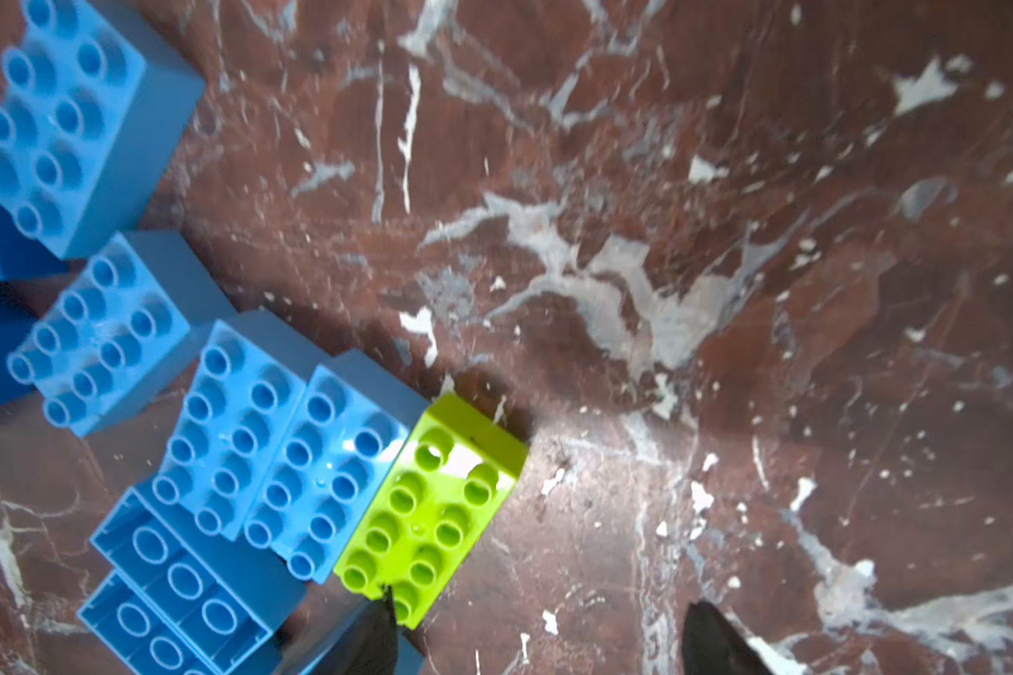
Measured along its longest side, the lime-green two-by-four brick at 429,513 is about 3 inches.
